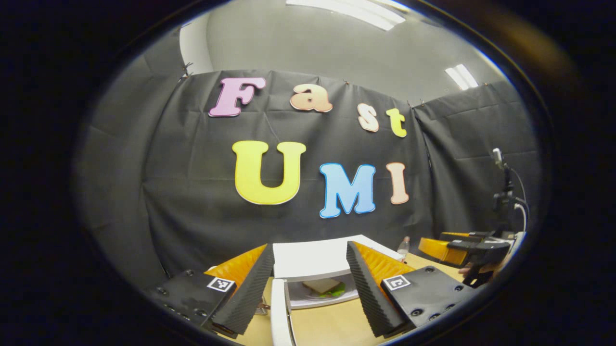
larger camera distance the surface at [287, 271] or the surface at [429, 179]: the surface at [429, 179]
the surface at [406, 139] distance from lens: 101.3 centimetres
nearer item, the surface at [217, 131] vs the surface at [279, 290]: the surface at [279, 290]
depth of the surface at [383, 215]: 83.0 centimetres
measured depth of the surface at [314, 274]: 34.7 centimetres
the surface at [279, 290] ↔ the surface at [383, 215] distance: 77.2 centimetres
estimated 3D distance, the surface at [217, 131] to the surface at [429, 179]: 147.0 centimetres
